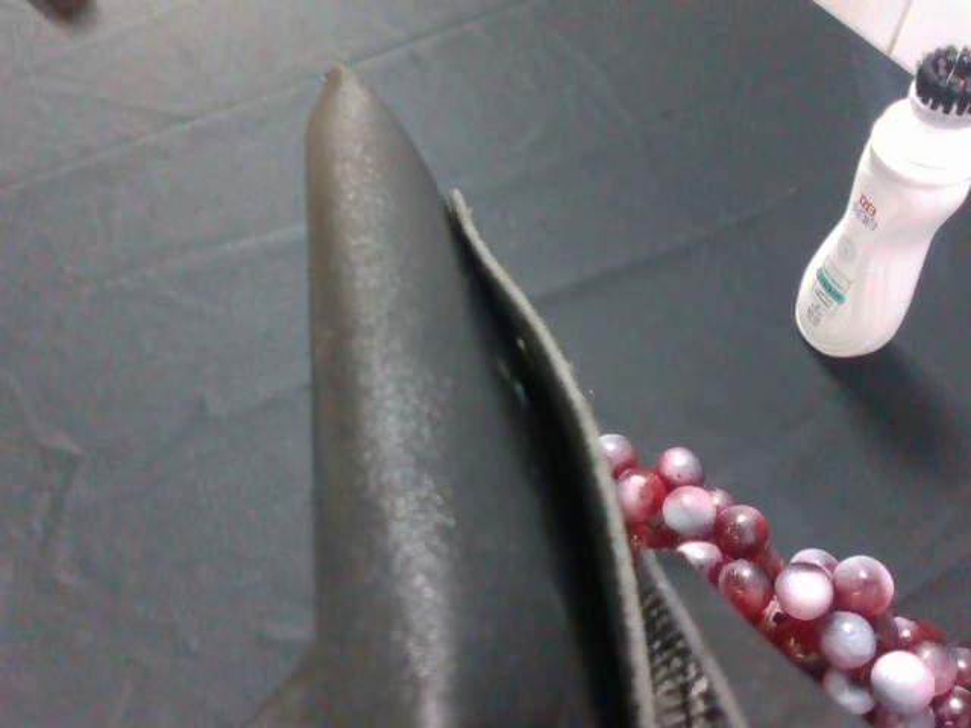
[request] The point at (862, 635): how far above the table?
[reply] Around 6.6 cm.
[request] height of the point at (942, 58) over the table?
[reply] Around 14.8 cm.
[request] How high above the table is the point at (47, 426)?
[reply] Around 0.0 cm.
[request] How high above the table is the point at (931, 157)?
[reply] Around 12.1 cm.
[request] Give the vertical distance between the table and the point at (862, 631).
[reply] Around 6.6 cm.
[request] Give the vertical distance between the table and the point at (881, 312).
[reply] Around 3.3 cm.
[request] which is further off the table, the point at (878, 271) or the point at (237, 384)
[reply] The point at (878, 271).
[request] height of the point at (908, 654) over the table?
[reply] Around 6.1 cm.
